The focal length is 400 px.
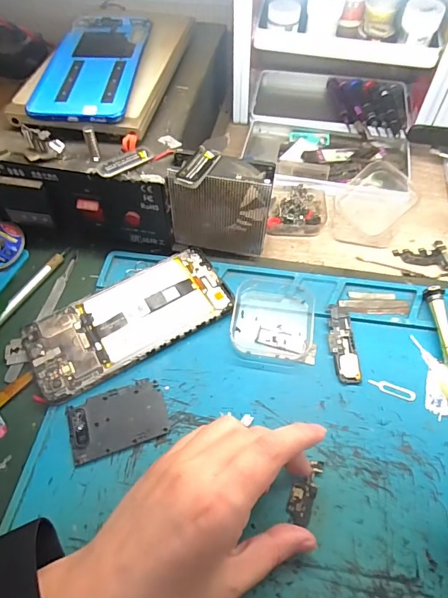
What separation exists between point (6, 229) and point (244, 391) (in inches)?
10.09

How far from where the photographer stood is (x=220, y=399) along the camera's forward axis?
294 millimetres

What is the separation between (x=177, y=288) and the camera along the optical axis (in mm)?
330

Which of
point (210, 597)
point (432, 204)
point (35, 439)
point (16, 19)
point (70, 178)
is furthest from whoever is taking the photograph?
point (16, 19)

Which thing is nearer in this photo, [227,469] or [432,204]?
[227,469]

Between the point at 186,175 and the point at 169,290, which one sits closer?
the point at 186,175

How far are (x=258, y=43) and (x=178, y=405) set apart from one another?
1.175ft

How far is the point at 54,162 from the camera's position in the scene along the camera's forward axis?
0.306 meters

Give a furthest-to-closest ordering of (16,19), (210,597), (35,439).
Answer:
(16,19), (35,439), (210,597)

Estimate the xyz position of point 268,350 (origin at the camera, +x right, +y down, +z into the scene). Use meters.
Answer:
(0.034, 0.040, 0.312)

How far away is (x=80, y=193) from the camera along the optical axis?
31.9 cm

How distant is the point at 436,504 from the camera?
0.255 m

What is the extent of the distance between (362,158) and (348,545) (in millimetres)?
365

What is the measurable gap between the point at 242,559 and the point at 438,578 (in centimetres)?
11.9

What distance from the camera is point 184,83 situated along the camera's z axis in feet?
1.219

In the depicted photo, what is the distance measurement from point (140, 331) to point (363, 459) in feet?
0.605

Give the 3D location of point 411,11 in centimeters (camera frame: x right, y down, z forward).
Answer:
(17.4, -26.6, 37.3)

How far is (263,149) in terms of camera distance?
449 mm

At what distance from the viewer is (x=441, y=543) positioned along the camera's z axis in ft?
0.798

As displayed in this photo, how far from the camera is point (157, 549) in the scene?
0.194 meters

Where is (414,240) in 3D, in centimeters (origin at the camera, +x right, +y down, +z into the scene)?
(18.0, -5.5, 38.1)

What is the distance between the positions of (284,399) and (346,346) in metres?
0.065

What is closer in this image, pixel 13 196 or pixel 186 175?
pixel 186 175
